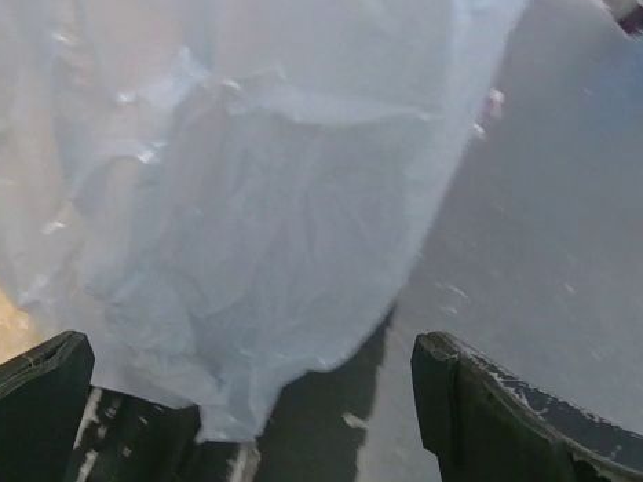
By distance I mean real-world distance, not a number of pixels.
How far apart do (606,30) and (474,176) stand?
0.318m

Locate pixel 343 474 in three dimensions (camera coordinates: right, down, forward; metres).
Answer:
(0.009, 0.095, 0.241)

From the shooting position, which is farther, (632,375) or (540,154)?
(540,154)

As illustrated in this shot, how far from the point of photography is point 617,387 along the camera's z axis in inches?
13.61

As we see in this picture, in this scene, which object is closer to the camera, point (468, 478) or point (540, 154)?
point (468, 478)

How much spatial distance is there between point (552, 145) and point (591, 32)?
0.655 feet

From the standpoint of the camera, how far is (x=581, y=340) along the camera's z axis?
0.350 metres

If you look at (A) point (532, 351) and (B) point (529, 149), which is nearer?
(A) point (532, 351)

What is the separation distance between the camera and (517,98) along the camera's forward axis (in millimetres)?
447

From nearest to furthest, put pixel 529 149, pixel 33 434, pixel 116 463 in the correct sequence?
pixel 33 434, pixel 116 463, pixel 529 149

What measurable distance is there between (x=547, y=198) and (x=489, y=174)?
0.049 m

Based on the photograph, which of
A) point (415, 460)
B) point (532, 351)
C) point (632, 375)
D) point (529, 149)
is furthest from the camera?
point (529, 149)

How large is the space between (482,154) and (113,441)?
0.288m

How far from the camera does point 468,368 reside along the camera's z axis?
0.411 ft

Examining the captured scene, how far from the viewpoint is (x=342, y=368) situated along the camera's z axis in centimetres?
26.5

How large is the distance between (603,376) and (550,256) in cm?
7.6

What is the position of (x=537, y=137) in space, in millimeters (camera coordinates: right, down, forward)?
(155, -75, 435)

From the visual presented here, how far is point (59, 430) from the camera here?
124 mm

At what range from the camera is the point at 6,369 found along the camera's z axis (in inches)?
4.39

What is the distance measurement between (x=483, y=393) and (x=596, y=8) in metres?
0.603

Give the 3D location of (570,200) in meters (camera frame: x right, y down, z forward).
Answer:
(0.171, -0.028, 0.416)

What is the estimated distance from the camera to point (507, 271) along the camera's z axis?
349 millimetres

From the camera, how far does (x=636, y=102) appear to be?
541 mm
